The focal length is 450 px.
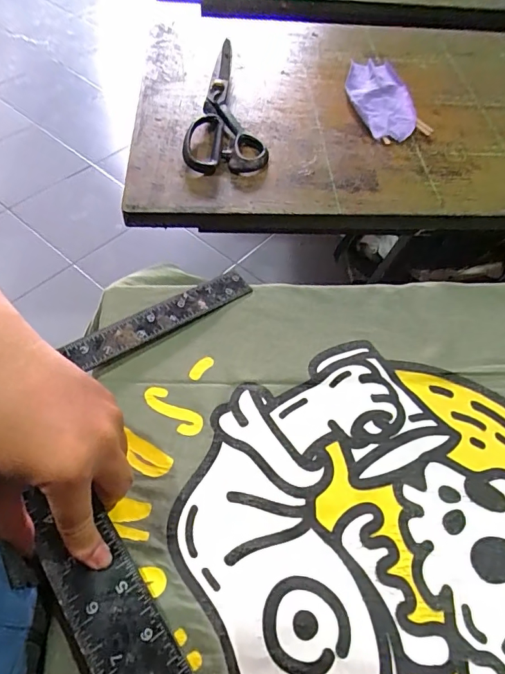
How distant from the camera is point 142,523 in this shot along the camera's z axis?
0.819 ft

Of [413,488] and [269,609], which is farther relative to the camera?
[413,488]

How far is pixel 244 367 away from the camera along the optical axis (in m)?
0.311

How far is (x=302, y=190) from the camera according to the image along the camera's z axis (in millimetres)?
437

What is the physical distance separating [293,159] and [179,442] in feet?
1.055

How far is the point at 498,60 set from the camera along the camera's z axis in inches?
23.93

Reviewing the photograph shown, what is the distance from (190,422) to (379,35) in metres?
0.674

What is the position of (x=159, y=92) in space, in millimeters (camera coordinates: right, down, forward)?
(-110, -288, 529)

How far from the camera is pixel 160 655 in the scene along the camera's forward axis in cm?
21.2

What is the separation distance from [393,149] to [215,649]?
0.480m

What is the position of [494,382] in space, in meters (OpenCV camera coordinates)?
(0.174, 0.033, 0.323)

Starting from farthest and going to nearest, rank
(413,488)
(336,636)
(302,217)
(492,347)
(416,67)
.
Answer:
(416,67) > (302,217) > (492,347) > (413,488) > (336,636)

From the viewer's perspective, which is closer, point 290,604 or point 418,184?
point 290,604

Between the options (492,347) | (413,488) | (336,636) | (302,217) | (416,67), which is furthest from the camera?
(416,67)

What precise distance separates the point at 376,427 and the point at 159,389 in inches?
5.75

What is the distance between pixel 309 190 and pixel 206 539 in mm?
331

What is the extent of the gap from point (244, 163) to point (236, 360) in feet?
0.755

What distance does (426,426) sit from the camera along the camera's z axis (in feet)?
0.972

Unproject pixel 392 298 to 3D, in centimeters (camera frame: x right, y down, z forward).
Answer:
(11.2, -3.1, 35.9)

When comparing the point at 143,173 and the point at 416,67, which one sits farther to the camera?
the point at 416,67

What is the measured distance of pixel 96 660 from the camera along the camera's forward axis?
207 millimetres

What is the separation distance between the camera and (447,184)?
1.501 ft

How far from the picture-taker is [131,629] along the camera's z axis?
216 mm
